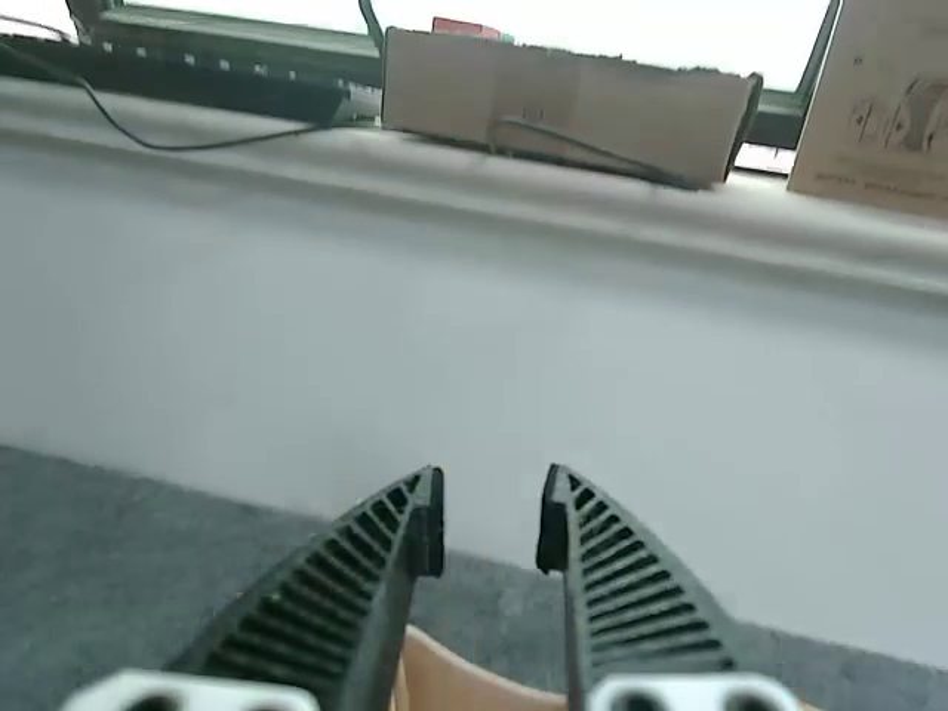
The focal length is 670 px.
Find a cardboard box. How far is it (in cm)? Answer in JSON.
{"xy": [683, 119], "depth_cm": 31.9}
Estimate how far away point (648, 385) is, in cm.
39.6
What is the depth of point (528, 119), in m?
0.34
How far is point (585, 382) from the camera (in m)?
0.40
